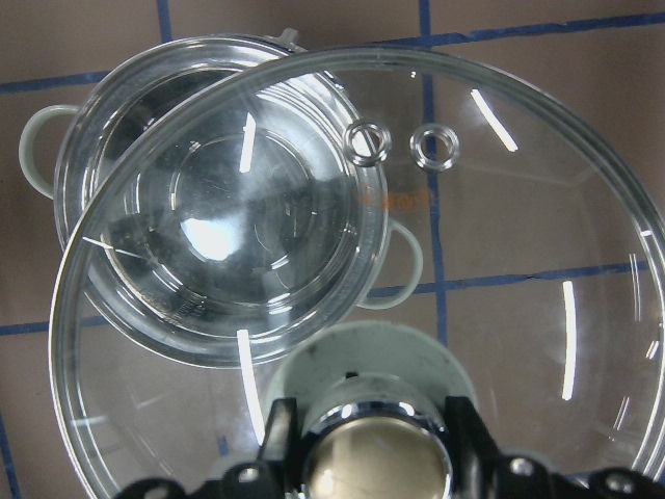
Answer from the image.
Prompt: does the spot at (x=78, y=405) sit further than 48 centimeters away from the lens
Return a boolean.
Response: False

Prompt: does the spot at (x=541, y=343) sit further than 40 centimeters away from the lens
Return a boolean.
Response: True

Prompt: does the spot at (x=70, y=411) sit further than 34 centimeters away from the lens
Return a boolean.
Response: False

